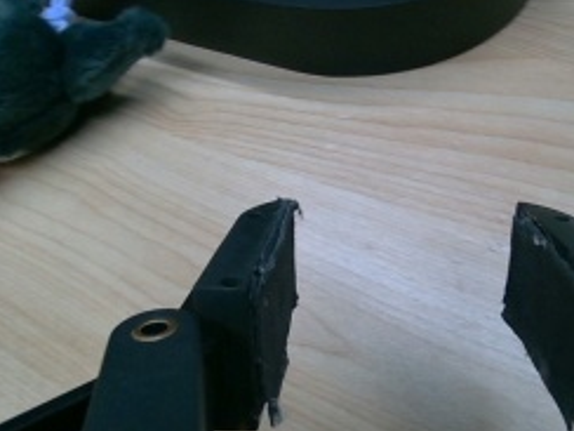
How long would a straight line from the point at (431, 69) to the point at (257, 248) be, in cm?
roughly 13.9 cm
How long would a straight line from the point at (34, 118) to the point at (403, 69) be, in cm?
roughly 13.5 cm
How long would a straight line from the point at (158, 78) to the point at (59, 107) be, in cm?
roughly 4.4 cm
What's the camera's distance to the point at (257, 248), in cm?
roughly 8.4 cm
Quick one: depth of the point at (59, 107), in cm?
roughly 19.8 cm
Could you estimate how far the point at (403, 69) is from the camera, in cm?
roughly 19.5 cm
